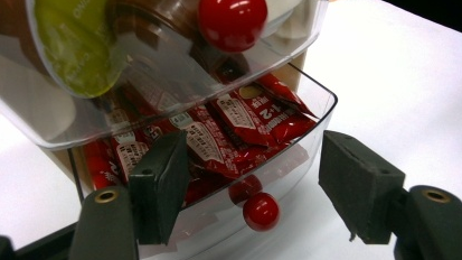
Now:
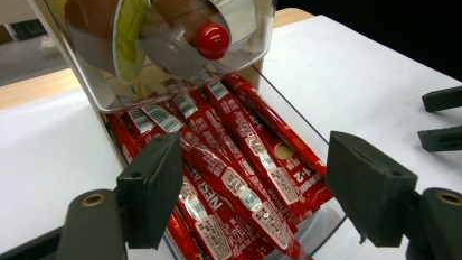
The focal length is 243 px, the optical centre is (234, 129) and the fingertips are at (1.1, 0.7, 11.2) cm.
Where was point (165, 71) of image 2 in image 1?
[149, 74]
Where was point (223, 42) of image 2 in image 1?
[254, 14]
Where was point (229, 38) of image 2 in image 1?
[266, 9]
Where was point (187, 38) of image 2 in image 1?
[186, 12]
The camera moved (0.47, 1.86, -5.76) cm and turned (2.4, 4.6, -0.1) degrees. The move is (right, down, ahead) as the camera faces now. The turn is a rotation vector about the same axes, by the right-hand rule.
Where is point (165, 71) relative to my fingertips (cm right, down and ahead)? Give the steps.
Same point in image 1: (149, 74)
Lens distortion: small
Corrected for the turn = (149, 74) rotated by (-2.4, -4.6, 0.1) degrees = (127, 83)
Parallax in x = 127 - 165 = -38 px
Pixels from centre = 127 - 234 = -107 px
Depth = (focal length * move right - pixels from centre * move ahead) / parallax = (243 * 0.47 - (-107) * (-5.76)) / (-38) = (114.21 - 616.32) / (-38) = -502.11 / (-38) = 13.2 cm
Right of the camera = (x - centre x) * depth / focal length = (165 - 234) * 13.2 / 243 = -3.7 cm
Down from the camera = (y - centre y) * depth / focal length = (71 - 129) * 13.2 / 243 = -3.2 cm
Offset = (right, down, depth) - fingertips = (-3.7, -3.2, 13.2) - (1.1, 0.7, 11.2) = (-4.8, -3.9, 2.0) cm
Between the fingers? no
